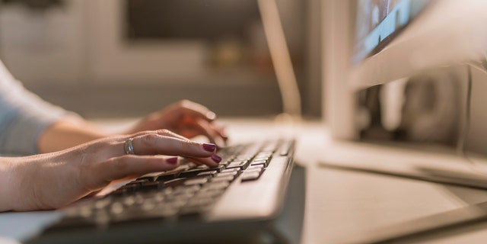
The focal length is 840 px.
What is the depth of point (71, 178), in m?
0.899
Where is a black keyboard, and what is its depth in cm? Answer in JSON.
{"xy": [177, 187], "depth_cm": 82.5}
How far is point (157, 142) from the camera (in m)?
0.919
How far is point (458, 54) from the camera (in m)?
0.928
